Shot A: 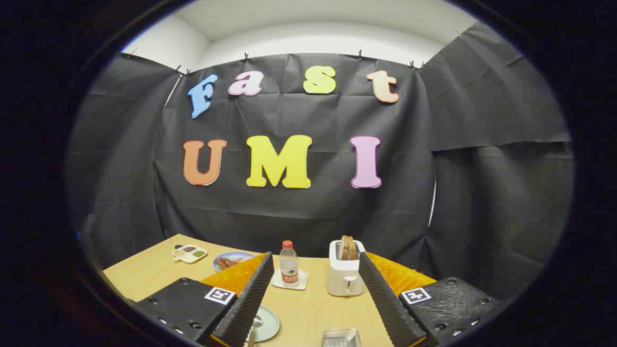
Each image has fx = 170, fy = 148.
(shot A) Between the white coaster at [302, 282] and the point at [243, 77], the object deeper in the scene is the point at [243, 77].
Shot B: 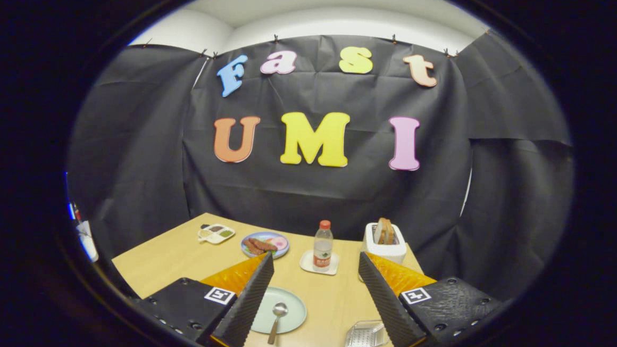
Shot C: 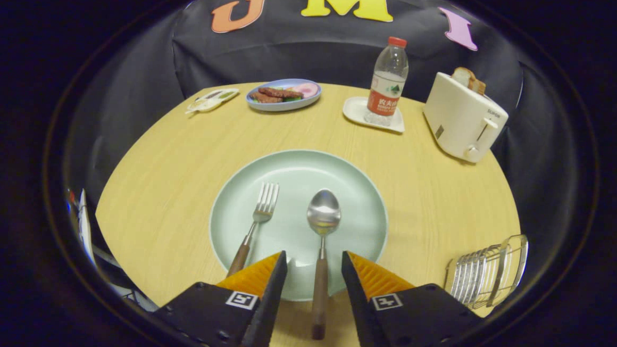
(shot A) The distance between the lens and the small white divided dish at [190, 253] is 23 inches.
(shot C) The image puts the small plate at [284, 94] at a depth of 15 inches.
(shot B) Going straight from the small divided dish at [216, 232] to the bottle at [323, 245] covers 21 inches.
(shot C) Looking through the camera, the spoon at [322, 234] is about 7 inches away.
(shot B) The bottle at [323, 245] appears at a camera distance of 18 inches.
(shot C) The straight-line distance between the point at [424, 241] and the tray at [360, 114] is 13 inches.
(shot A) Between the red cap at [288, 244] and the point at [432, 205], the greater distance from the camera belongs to the point at [432, 205].
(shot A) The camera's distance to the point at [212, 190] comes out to 34 inches.
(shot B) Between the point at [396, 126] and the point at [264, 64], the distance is 36 inches.
